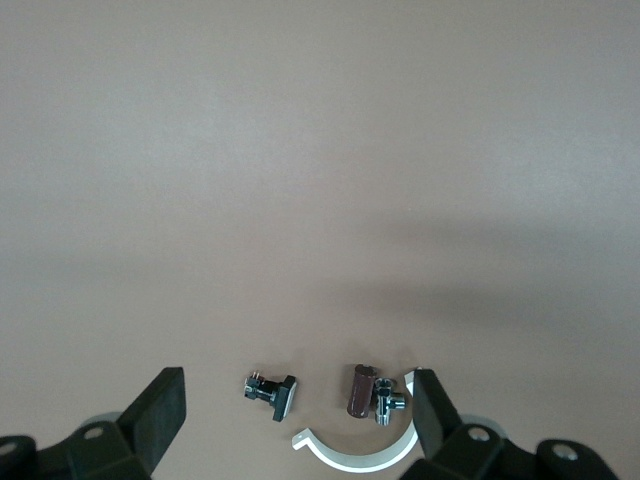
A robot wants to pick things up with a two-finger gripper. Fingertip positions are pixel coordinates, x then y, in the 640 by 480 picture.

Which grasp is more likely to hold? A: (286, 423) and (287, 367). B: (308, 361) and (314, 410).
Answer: A

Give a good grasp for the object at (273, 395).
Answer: [[262, 363], [268, 412]]

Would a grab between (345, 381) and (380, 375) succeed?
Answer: Yes

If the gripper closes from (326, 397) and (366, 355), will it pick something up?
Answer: No

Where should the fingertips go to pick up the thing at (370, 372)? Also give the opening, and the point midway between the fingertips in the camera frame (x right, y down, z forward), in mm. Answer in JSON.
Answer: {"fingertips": [[335, 381], [386, 396]], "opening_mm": 71, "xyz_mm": [50, 192, 512]}

